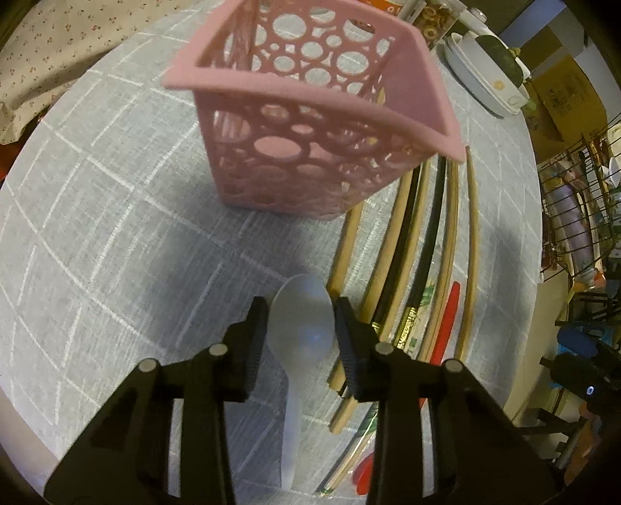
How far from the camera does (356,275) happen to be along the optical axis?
142mm

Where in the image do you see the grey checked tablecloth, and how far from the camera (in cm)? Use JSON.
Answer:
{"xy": [97, 217], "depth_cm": 11.0}

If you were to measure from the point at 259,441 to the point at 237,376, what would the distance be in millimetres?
92

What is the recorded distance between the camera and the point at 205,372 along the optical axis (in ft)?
0.209

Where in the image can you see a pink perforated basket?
[310,128]

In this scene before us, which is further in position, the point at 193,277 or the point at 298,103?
the point at 193,277

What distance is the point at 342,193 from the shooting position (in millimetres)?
99

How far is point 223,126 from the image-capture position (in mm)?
63

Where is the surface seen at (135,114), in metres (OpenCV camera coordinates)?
(-0.123, -0.097, 0.126)

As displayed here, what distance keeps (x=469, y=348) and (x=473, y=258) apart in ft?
0.259

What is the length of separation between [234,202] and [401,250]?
0.109 meters

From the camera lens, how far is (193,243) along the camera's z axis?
4.87 inches

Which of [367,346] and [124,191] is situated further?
[124,191]

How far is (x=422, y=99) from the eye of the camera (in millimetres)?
63

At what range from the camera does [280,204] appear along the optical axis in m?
0.122

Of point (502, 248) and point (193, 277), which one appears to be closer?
point (193, 277)

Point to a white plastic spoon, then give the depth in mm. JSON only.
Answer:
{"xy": [300, 330], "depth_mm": 122}

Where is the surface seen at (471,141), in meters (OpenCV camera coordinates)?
(0.200, -0.120, 0.206)

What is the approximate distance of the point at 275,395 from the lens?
0.388 feet

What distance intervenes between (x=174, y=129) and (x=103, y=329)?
13.7cm

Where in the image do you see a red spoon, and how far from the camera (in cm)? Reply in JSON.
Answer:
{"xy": [446, 315], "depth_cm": 15.2}
